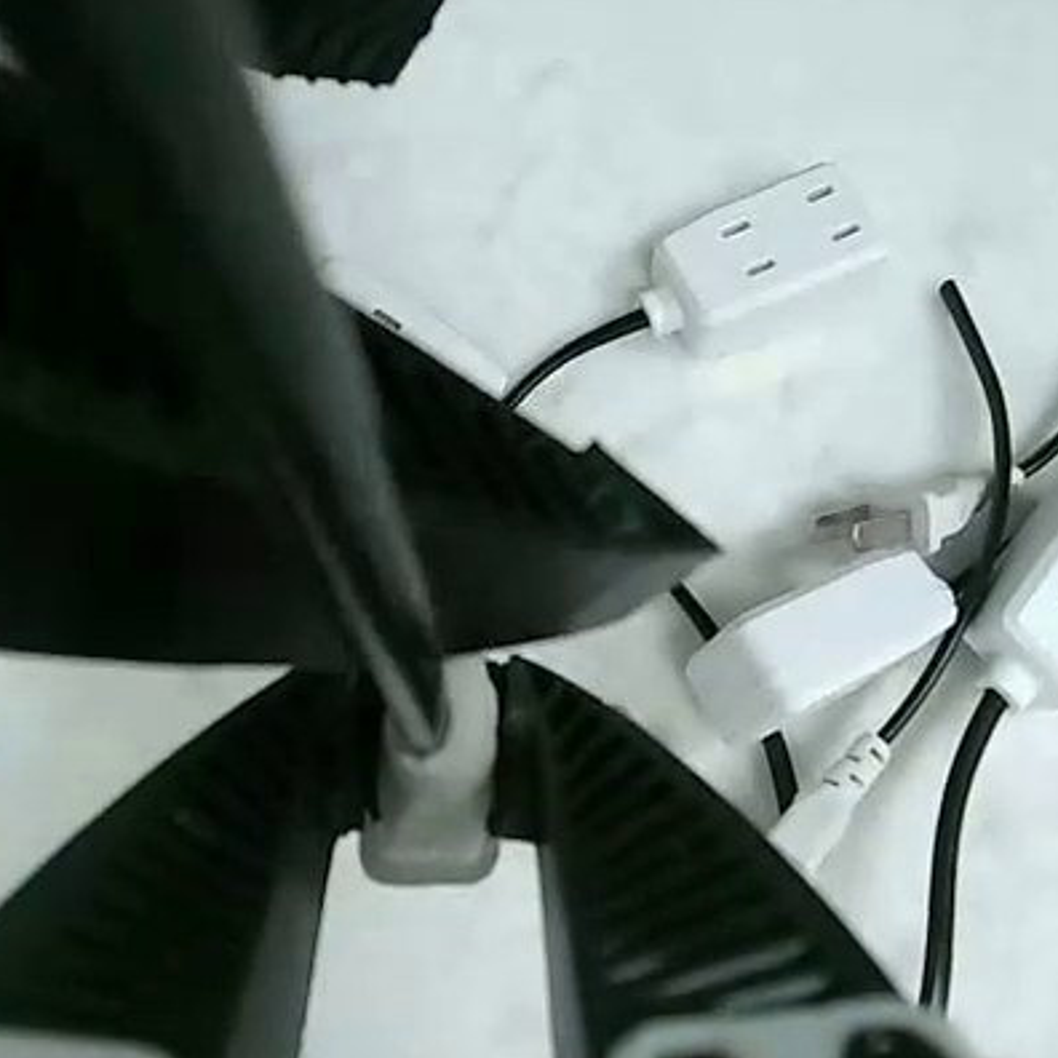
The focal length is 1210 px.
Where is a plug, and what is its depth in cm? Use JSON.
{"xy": [428, 824], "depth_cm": 12.4}
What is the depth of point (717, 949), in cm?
8.8
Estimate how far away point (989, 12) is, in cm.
34.4
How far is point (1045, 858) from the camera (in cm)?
24.6
